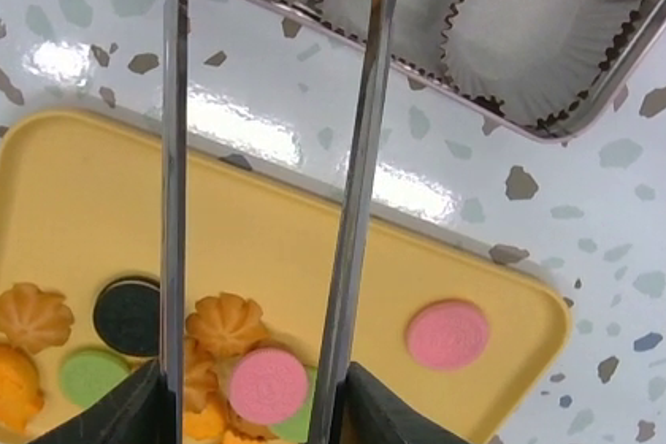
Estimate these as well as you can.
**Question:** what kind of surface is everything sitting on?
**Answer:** white speckled terrazzo-style surface

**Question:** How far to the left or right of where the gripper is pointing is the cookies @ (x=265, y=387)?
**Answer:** Right by 5 mm

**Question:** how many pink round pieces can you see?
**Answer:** two

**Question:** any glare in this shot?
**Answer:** yes, bright reflections on the countertop

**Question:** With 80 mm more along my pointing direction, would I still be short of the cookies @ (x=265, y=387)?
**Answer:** Yes

